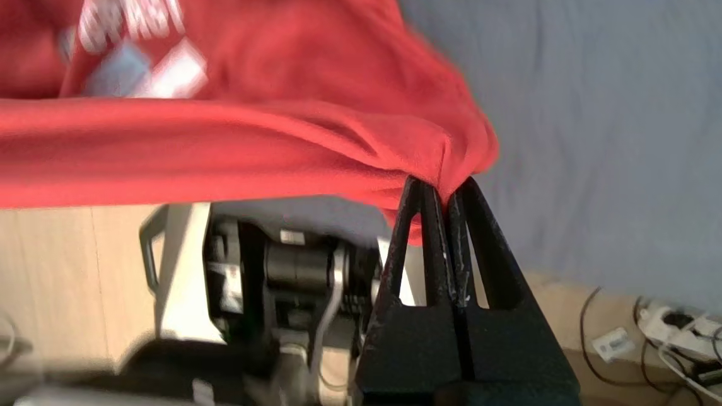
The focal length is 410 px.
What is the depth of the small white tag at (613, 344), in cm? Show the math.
Physical size: about 7.9 cm
Opposite edges: (598, 353), (628, 336)
Size in the image = sqrt((628 - 598)^2 + (353 - 336)^2) = 34 px
Distance from the camera = focal length * physical size / size in the image = 410 * 7.9 / 34 = 95.3 cm
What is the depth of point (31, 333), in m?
1.278
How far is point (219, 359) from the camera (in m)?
0.401
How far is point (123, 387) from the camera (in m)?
0.337
